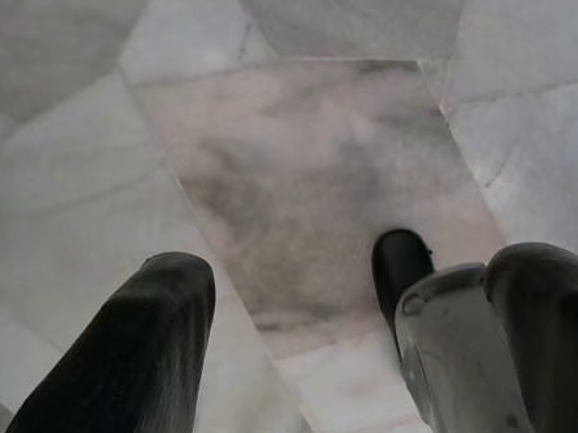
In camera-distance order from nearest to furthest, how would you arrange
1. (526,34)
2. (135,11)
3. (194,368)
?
(194,368) < (526,34) < (135,11)

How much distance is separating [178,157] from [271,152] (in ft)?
0.38

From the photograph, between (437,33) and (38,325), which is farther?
(38,325)

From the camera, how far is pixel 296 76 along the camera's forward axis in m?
0.62

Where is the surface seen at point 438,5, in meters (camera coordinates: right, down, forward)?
(0.164, -0.232, 0.585)

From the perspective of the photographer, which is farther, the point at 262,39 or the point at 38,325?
the point at 38,325

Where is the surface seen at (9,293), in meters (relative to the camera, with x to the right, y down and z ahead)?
(-0.367, 0.102, 0.712)

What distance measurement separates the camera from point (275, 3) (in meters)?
0.62

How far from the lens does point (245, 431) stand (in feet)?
2.16

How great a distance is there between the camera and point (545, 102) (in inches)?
22.62

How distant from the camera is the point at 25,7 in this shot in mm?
677

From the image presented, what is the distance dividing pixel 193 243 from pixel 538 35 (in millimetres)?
458

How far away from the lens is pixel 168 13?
0.64 m

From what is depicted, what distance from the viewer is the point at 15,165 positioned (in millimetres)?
696

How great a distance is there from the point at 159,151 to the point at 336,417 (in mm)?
389

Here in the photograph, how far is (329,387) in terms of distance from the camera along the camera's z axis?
0.63 m

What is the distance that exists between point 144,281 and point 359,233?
21.41 inches

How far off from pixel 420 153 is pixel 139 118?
337 mm

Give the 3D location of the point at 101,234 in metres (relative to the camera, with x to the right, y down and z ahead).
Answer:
(-0.235, 0.024, 0.679)

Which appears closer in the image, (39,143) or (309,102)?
(309,102)

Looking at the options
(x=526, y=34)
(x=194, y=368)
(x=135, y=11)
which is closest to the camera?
(x=194, y=368)

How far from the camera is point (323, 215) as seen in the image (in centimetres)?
62.2

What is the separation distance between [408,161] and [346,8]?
185 mm
